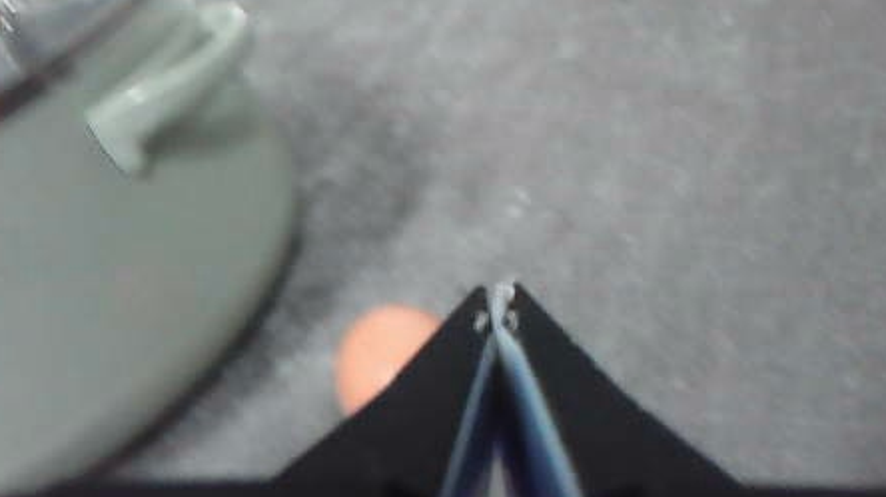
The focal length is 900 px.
Is a right pan the correct fix for the pot near (46, 220) being off-centre? -> No.
Laying a cloth over one half of the frame, right or left, which half leaves the part of the pot near (46, 220) covered? -> Left.
